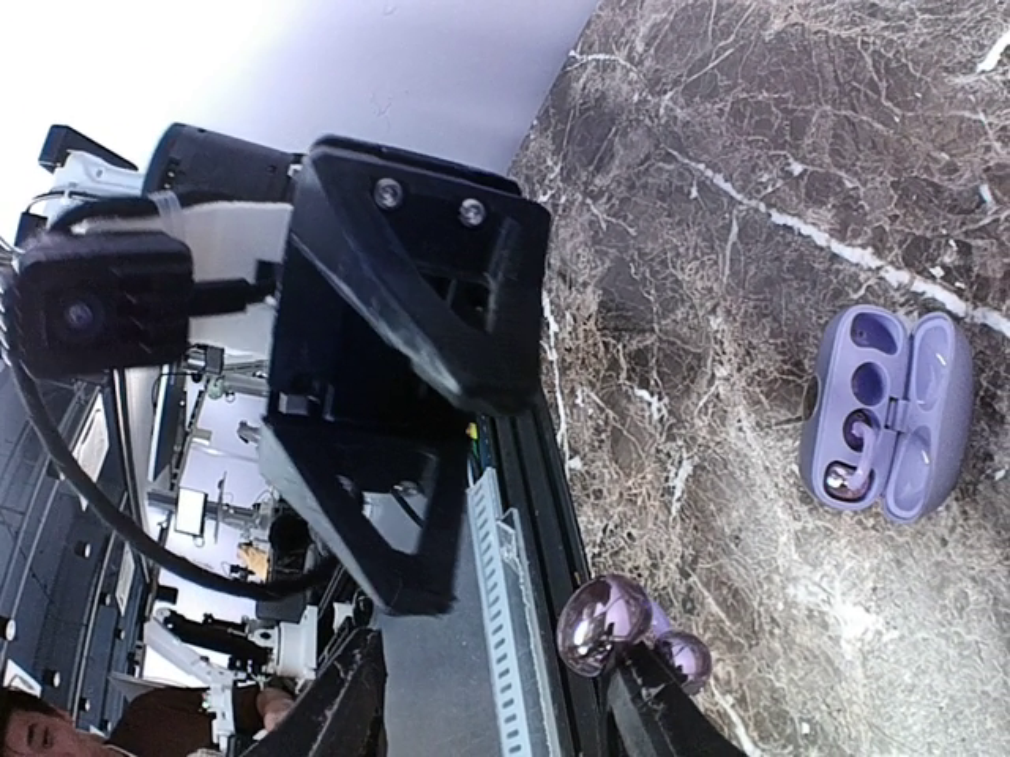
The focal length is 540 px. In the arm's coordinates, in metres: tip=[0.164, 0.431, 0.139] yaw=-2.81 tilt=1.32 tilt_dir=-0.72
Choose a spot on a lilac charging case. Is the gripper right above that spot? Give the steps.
Lilac charging case: pixel (906, 382)
Spot straight below the gripper: (838, 624)
Offset right in the picture ≈ 0.052 m
Offset up in the picture ≈ 0.064 m
Picture right, in the arm's axes = (cos(yaw), sin(yaw)) = (cos(-2.81), sin(-2.81)) = (-0.946, -0.326)
Picture up, in the arm's axes = (-sin(yaw), cos(yaw)) = (0.326, -0.946)
Move = offset right · picture right + offset up · picture up = 0.052 · (-0.946, -0.326) + 0.064 · (0.326, -0.946) = (-0.028, -0.077) m
Goal = tip + move = (0.164, 0.431) + (-0.028, -0.077) = (0.136, 0.354) m
Length of the move = √((-0.028)² + (-0.077)²) = 0.082 m
Lined up (within 0.02 m)? 0.082 ≥ 0.02, so no
